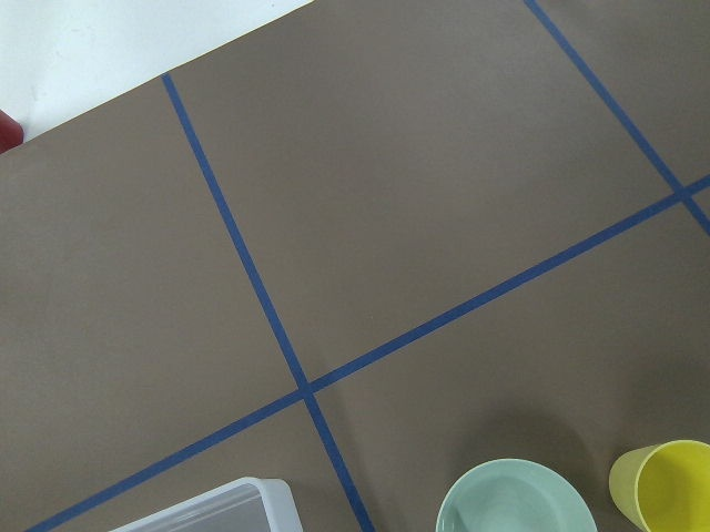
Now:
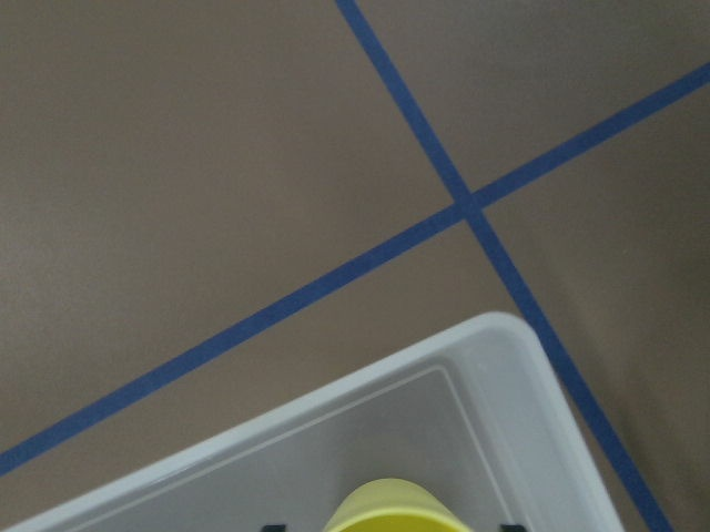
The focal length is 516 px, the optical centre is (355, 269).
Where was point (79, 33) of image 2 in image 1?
[103, 278]
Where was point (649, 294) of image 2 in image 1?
[405, 450]
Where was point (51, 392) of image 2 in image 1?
[68, 490]
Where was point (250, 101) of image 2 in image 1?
[191, 322]
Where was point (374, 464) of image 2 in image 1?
out of view
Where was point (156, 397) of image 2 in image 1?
[123, 496]
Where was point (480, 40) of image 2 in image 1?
[323, 288]
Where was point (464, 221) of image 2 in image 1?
[303, 400]
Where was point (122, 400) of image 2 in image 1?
[105, 497]
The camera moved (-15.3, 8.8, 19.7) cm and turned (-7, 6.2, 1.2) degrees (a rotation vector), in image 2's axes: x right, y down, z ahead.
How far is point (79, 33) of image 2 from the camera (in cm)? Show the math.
Match in image 1: (103, 278)
Lens distortion: small
With the camera's turn undone = (103, 278) rotated by (7, -6.2, -1.2) degrees = (28, 220)
Disparity in y = 220 - 33 = 187 px
Pixels from centre = 220 - 269 = -49 px
Depth = (focal length * move down - pixels from centre * move ahead) / disparity = (516 * 8.8 - (-49) * 19.7) / 187 = (4540.8 - (-965.3)) / 187 = 5506.1 / 187 = 29.4 cm
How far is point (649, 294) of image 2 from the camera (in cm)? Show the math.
Match in image 1: (405, 450)
Lens distortion: small
With the camera's turn undone = (405, 450) rotated by (7, -6.2, -1.2) degrees = (351, 381)
Disparity in x = 351 - 649 = -298 px
Pixels from centre = 351 - 355 = -4 px
Depth = (focal length * move right - pixels from centre * move ahead) / disparity = (516 * (-15.3) - (-4) * 19.7) / (-298) = (-7894.8 - (-78.8)) / (-298) = -7816 / (-298) = 26.2 cm
